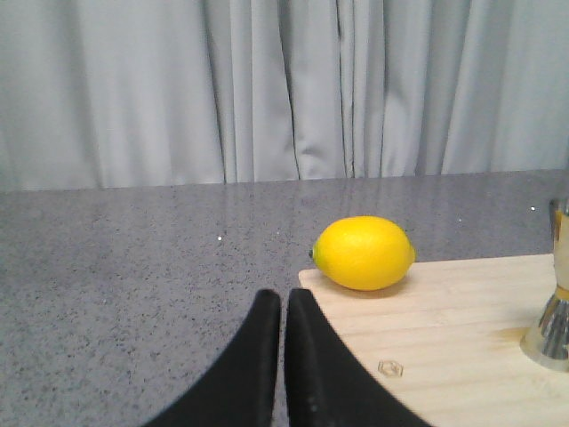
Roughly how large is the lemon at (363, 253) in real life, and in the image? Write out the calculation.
True size ≈ 9.0 cm
Opposite edges: (311, 253), (414, 253)
Size in pixels = 414 - 311 = 103 px
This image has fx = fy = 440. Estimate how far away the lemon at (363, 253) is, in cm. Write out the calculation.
Depth = focal length · true size / size in pixels = 440 · 9.0 / 103 = 38.4 cm
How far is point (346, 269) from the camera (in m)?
0.37
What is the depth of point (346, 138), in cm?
72.2
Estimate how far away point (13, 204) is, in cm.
62.1
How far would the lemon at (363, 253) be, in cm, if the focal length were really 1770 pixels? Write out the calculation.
Depth = focal length · true size / size in pixels = 1770 · 9.0 / 103 = 154.7 cm
